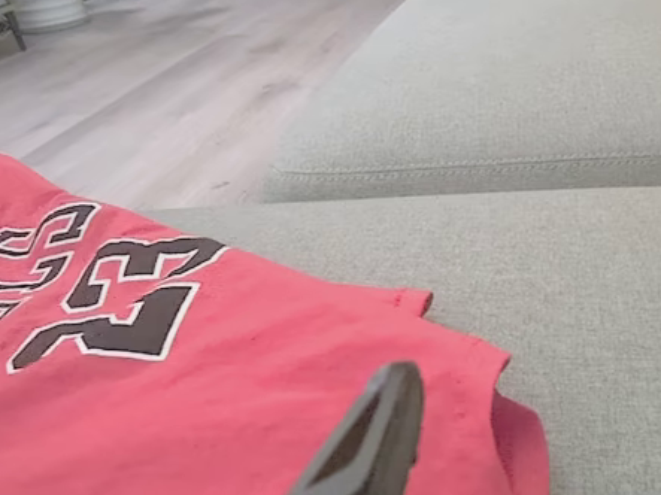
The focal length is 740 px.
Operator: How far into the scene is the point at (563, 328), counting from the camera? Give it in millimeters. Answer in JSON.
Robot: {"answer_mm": 297}
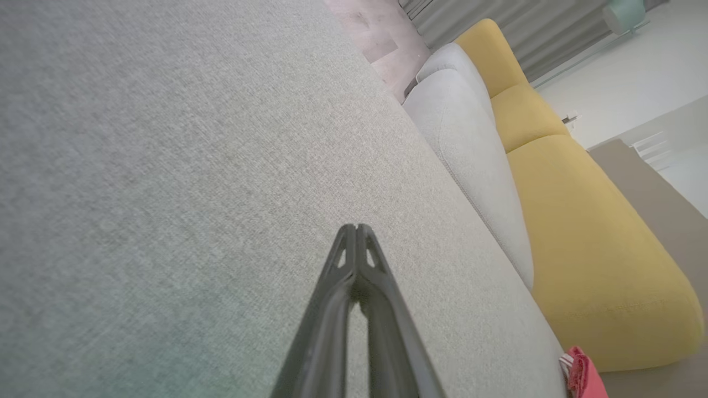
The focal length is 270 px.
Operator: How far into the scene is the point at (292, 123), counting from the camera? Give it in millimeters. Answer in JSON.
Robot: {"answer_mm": 190}
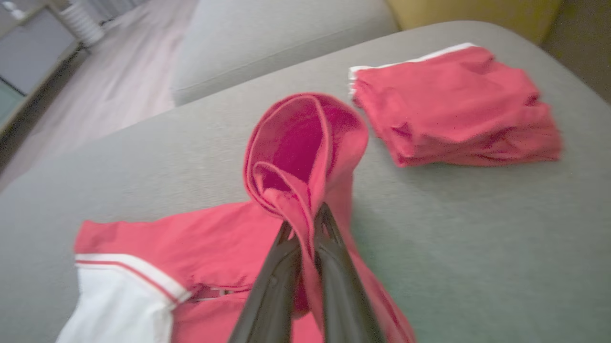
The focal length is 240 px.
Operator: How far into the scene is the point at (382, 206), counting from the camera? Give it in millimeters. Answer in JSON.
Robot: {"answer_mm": 210}
